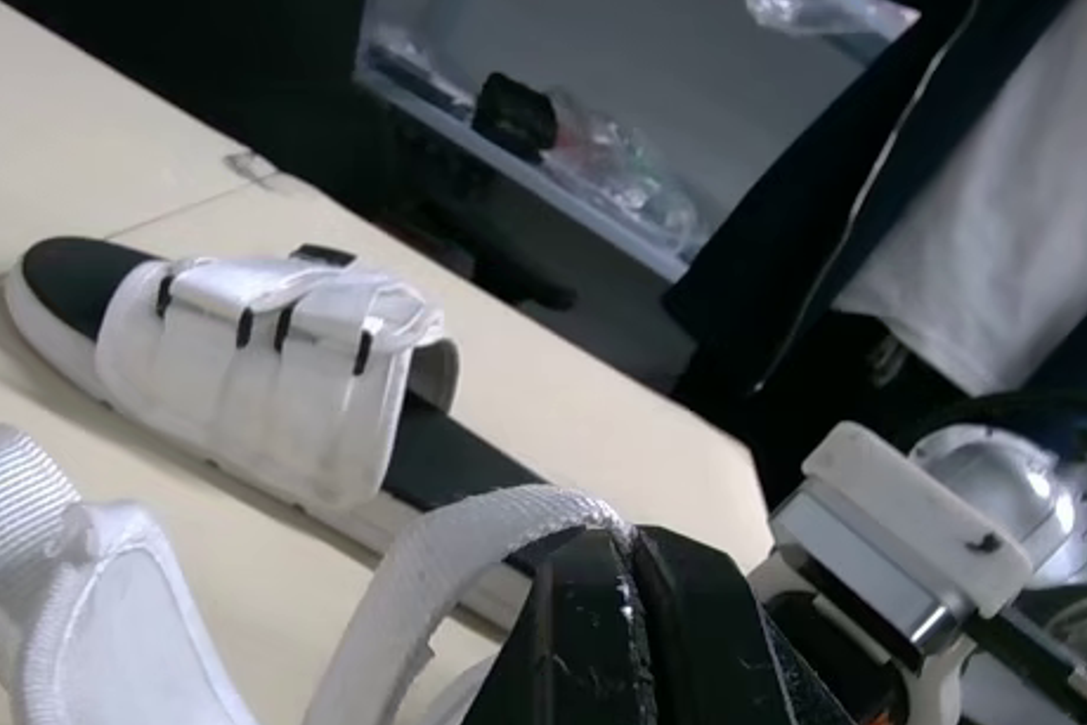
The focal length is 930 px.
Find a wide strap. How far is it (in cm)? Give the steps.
Location: (272, 367)
Edges: (127, 281), (397, 416)
Size in the image = sqrt((397 - 127)^2 + (416 - 281)^2) = 302 px
True size: about 10.1 cm
Distance from the camera = focal length * true size / size in the image = 930 * 10.1 / 302 = 31.1 cm
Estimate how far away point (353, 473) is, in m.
0.322
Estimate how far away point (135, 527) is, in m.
0.155
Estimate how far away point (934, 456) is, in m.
0.227
